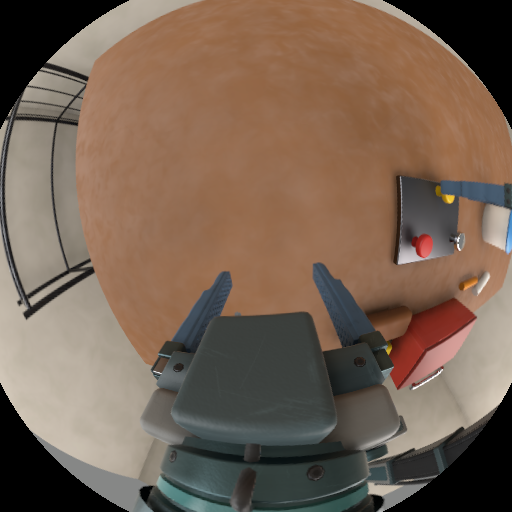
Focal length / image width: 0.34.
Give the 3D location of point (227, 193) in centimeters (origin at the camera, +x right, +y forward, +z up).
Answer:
(-3.4, 19.6, 7.5)

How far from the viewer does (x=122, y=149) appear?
0.18 m

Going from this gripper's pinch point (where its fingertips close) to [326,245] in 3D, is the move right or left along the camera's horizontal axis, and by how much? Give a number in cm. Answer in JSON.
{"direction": "right", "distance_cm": 7.5}

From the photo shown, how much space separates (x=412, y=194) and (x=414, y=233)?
0.06m

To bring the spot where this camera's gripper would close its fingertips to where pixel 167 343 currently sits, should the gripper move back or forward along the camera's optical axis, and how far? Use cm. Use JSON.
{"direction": "back", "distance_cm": 9.2}

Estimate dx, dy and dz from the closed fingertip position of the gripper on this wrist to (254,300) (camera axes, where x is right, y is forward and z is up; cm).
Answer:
(-1.8, 7.6, -4.6)

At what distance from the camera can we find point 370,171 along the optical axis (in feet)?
0.55

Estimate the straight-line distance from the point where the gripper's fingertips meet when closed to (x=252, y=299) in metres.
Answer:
0.09

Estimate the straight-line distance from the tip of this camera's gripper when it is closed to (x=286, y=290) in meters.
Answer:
0.08

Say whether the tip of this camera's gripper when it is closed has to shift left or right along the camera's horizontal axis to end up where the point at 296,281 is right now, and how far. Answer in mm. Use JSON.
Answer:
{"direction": "right", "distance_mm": 40}

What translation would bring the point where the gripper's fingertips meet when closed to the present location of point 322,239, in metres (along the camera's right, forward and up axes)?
(0.068, 0.038, 0.039)

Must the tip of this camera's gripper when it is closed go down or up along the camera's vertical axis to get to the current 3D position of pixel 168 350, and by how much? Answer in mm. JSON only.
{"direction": "down", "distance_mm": 29}

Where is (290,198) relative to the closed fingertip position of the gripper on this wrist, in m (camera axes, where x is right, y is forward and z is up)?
(0.025, 0.025, 0.086)

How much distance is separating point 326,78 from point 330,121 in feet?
0.25

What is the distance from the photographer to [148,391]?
136.9 cm

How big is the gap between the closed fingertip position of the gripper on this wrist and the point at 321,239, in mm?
87

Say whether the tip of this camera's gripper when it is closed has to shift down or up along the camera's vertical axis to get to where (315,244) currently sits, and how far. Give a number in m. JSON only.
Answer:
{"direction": "up", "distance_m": 0.033}

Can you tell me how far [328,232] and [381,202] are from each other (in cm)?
9.0

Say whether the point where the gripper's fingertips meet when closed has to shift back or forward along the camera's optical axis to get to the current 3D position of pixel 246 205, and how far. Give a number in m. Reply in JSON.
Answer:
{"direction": "forward", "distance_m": 0.032}

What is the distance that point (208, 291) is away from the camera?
131 millimetres
